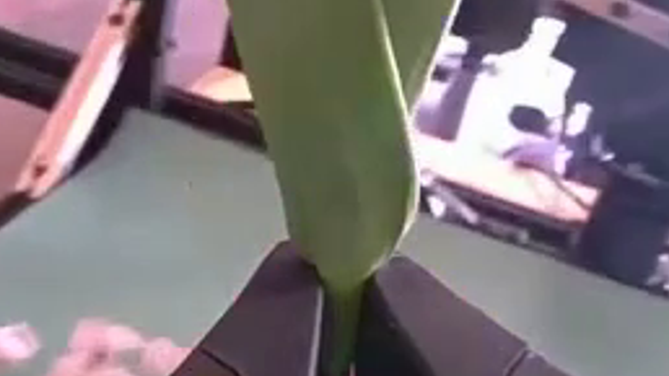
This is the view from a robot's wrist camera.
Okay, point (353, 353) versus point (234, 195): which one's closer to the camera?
Point (353, 353).
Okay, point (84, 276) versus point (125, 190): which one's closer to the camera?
Point (84, 276).
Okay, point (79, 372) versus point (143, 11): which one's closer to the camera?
Point (79, 372).
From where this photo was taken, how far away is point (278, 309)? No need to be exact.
8 centimeters.
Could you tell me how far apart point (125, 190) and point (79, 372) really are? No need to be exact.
23 centimeters.
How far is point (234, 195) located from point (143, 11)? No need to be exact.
15 centimeters.
